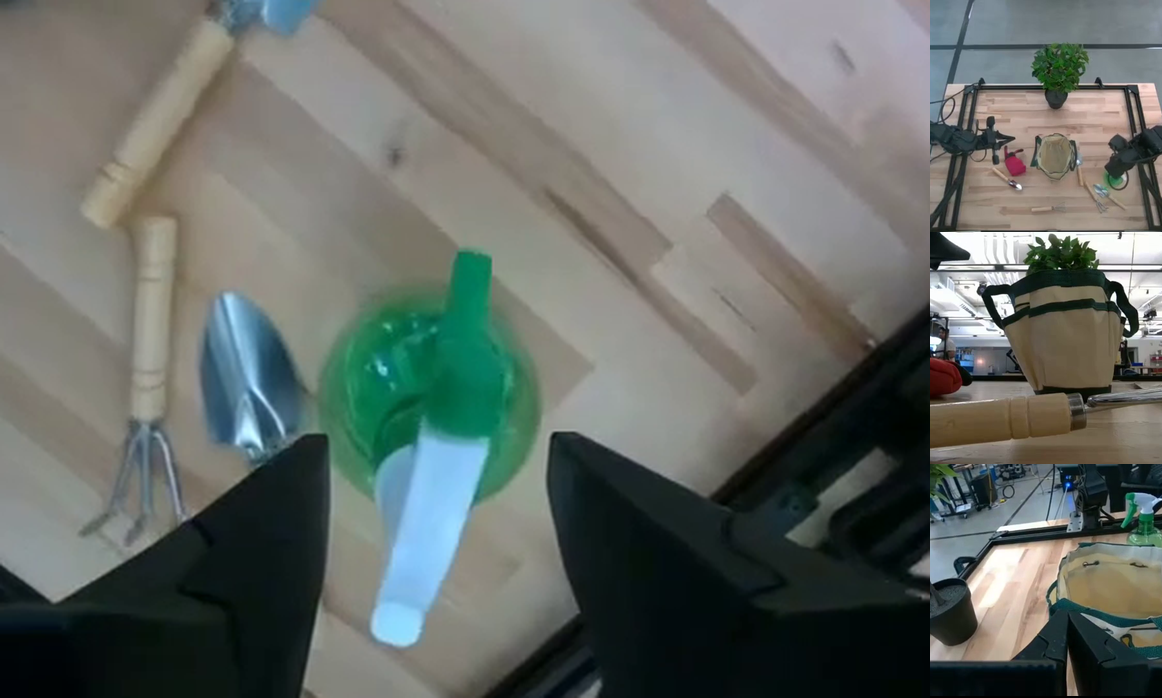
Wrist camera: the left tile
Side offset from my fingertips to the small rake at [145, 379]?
117 mm to the left
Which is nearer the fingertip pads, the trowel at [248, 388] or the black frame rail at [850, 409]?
the trowel
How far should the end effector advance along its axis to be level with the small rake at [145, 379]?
176 mm
